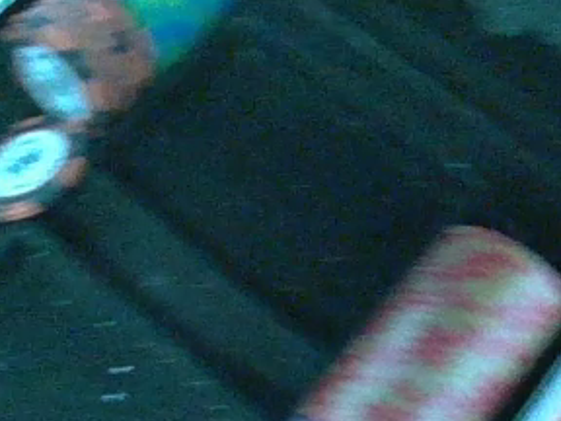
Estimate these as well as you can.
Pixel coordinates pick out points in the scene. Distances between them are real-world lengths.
<question>Please estimate how far point [191, 100] lies from point [552, 92].</question>
<answer>approximately 11.7 centimetres</answer>
<question>So how far away from us is point [429, 306] in this picture?</question>
<answer>approximately 19.4 centimetres</answer>
<question>I need to know if point [191, 100] is closer than 20 centimetres to the camera.</question>
<answer>no</answer>
<question>At what distance from the camera does point [143, 78] appear?</question>
<answer>approximately 24.4 centimetres</answer>
<question>How far apart, point to point, are point [429, 306] and point [143, 78]?</question>
<answer>approximately 11.5 centimetres</answer>
<question>Could you estimate how far point [308, 369] is from the camera?</question>
<answer>approximately 21.7 centimetres</answer>
